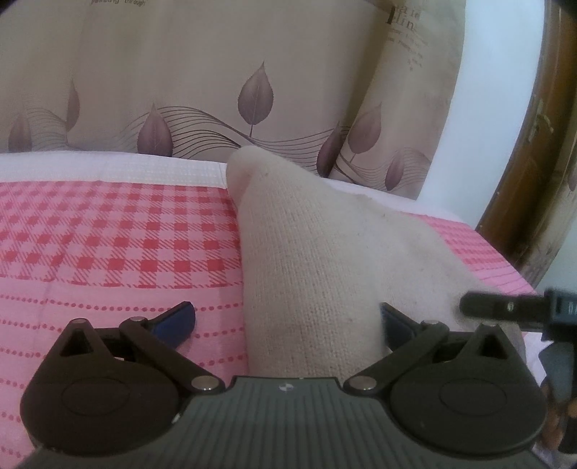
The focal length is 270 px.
Is the separation between the point at (x=320, y=56) and the camera under 9.2 in? Yes or no? No
Can you tell me whether the point at (x=98, y=55) or the point at (x=504, y=120) is closer to the camera? Reply in plain English. The closer one is the point at (x=98, y=55).
37 in: is the point at (x=407, y=176) farther than that from the camera? Yes or no? No
In three-dimensional space, how far apart are the point at (x=91, y=119) and the point at (x=504, y=120)? (Unit: inches) Reply in plain English. They're about 37.0 in apart.
Check whether the distance from the camera to the point at (x=222, y=121) is below 31 in. Yes or no? Yes
how far away is the point at (x=91, y=119) from the camera in this shot
(Unit: inches) Reply in plain English. Depth: 10.7 in.
How far away does the point at (x=210, y=201) sit from the point where this was shot? (Unit: inches) Reply in plain English. The point at (x=210, y=201) sits about 11.0 in away.
